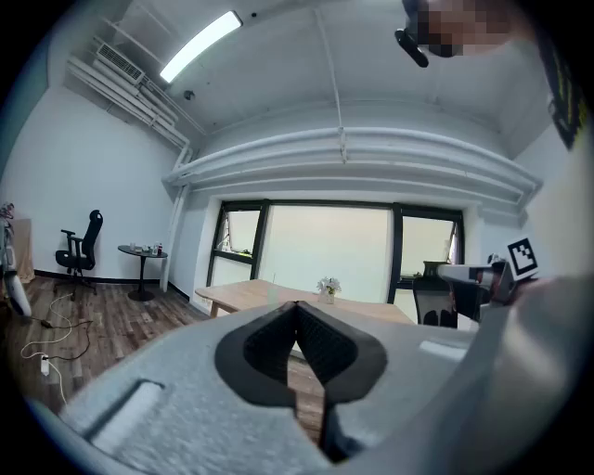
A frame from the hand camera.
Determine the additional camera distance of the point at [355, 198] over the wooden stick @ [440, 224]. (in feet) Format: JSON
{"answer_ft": null}
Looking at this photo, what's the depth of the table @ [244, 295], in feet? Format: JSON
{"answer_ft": 3.0}
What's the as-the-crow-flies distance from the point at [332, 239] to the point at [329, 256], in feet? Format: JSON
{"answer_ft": 0.7}
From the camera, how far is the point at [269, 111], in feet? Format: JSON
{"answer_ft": 5.8}
